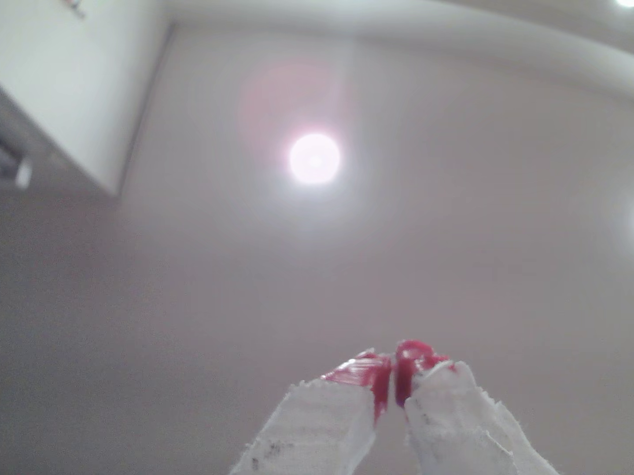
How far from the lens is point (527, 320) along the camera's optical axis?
0.872 meters

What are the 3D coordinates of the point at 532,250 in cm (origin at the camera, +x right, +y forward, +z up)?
(37.9, 89.9, -2.2)

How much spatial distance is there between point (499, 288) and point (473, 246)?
8.5cm

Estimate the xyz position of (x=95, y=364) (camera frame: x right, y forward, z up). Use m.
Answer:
(-0.373, 0.812, -0.210)

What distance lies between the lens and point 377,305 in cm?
86.3

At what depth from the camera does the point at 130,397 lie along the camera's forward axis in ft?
2.649

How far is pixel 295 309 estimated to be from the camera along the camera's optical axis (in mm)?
854

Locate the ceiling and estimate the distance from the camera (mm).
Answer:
[451, 274], 881 mm

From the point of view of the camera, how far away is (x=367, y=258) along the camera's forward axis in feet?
2.880

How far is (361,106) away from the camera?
0.931 m

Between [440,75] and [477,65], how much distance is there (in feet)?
0.275

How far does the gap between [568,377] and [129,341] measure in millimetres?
758

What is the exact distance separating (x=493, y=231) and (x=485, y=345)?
0.198m

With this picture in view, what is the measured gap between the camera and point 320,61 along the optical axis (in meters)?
0.942

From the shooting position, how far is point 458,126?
3.075 feet
